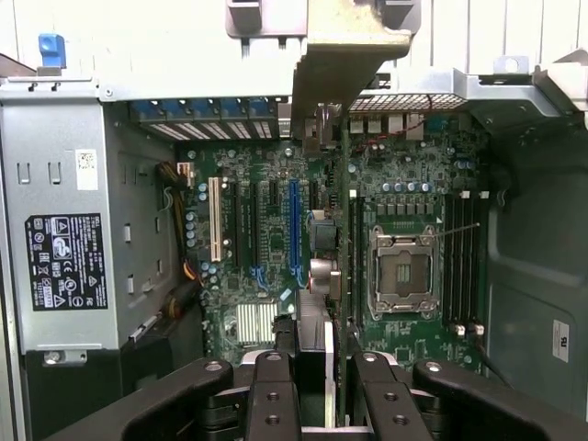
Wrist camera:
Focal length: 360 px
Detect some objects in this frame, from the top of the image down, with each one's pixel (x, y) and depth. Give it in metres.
1. blue plastic clip: [51, 47], 0.228 m
2. black memory slot: [313, 186], 0.376 m
3. black memory slot: [235, 189], 0.376 m
4. blue expansion slot: [294, 197], 0.378 m
5. black memory slot: [274, 197], 0.377 m
6. green computer motherboard: [249, 205], 0.379 m
7. black memory slot: [458, 207], 0.380 m
8. black memory slot: [480, 207], 0.379 m
9. black memory slot: [469, 211], 0.380 m
10. black memory slot: [254, 231], 0.381 m
11. black memory slot: [448, 240], 0.384 m
12. silver CPU socket: [401, 268], 0.385 m
13. black memory slot: [352, 283], 0.386 m
14. black memory slot: [359, 299], 0.388 m
15. silver heatsink: [254, 322], 0.387 m

